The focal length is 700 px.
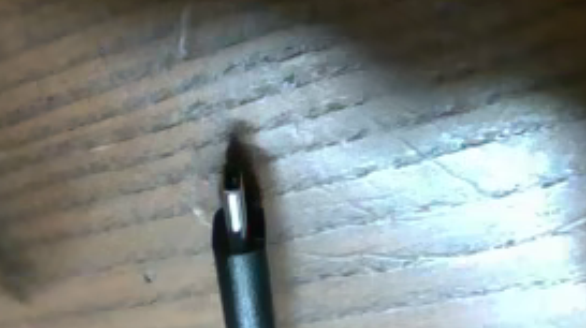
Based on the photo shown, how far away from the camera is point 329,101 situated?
78 mm

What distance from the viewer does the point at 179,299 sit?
0.335ft

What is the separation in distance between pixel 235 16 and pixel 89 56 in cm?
1.8

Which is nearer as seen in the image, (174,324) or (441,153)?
(441,153)

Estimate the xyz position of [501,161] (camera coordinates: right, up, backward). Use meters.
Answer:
(0.024, 0.000, -0.081)

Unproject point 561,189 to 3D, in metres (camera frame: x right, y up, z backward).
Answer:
(0.032, -0.003, -0.083)

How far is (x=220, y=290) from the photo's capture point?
0.329ft

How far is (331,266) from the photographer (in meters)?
0.095

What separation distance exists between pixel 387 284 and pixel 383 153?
0.023 meters

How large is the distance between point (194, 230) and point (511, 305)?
0.145 feet

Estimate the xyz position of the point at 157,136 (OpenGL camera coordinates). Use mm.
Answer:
(-16, 3, -83)

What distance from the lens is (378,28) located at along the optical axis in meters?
0.071

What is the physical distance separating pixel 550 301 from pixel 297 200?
0.124 ft

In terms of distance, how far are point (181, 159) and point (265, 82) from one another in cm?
1.6

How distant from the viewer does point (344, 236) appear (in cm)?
9.1

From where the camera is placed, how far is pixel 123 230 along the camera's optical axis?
9.4 centimetres

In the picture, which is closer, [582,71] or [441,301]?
[582,71]

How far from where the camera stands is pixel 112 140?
84 mm

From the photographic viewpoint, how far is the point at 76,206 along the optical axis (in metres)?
0.092
